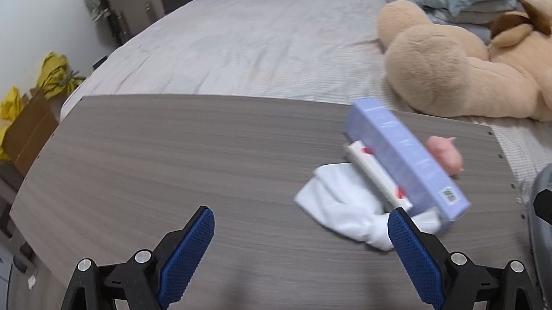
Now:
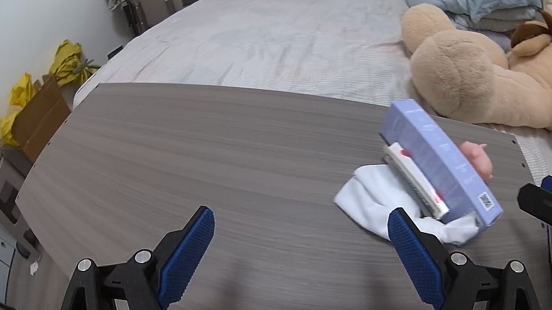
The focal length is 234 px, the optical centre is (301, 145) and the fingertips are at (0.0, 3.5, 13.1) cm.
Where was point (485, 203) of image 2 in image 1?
[448, 198]
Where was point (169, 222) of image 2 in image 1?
[156, 229]
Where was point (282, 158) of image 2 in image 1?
[248, 161]
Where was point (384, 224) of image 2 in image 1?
[345, 221]
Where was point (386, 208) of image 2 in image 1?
[347, 206]
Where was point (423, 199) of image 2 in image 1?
[385, 196]
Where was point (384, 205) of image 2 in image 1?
[345, 203]
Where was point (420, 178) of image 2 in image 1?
[381, 175]
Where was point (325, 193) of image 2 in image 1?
[287, 193]
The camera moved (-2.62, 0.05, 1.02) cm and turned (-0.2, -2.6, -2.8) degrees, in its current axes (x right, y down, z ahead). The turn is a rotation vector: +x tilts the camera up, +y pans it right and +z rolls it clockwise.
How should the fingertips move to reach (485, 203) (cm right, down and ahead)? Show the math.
Match in image 1: (448, 198)
Lens distortion: too large to triangulate
Estimated depth ≈ 14.2 cm
Right of the camera ≈ 14.9 cm
Down from the camera ≈ 4.7 cm
From the fingertips = (right, down, depth) − fingertips = (14.9, 4.7, 14.2) − (0.0, 3.5, 13.1) = (14.9, 1.2, 1.1) cm
Would closing now pinch that exact spot? no
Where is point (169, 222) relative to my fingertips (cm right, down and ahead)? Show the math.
Match in image 1: (156, 229)
Lens distortion: too large to triangulate
Estimated depth ≈ 17.5 cm
Right of the camera ≈ -11.7 cm
Down from the camera ≈ 6.8 cm
From the fingertips = (right, down, depth) − fingertips = (-11.7, 6.8, 17.5) − (0.0, 3.5, 13.1) = (-11.7, 3.3, 4.4) cm
Would closing now pinch that exact spot? no
